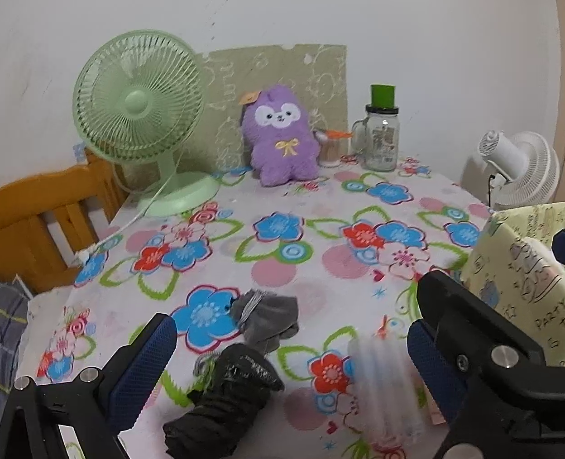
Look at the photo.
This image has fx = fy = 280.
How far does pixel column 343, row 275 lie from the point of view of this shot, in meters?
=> It's 0.309 m away.
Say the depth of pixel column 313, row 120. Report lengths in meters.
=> It's about 0.628 m away.
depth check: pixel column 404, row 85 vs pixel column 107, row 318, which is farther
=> The farther one is pixel column 404, row 85.
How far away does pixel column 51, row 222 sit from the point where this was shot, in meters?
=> Somewhere near 0.579 m.
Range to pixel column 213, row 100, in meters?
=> About 0.561 m.
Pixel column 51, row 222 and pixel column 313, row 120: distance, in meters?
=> Roughly 0.756 m.
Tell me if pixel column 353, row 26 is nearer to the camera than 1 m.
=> yep
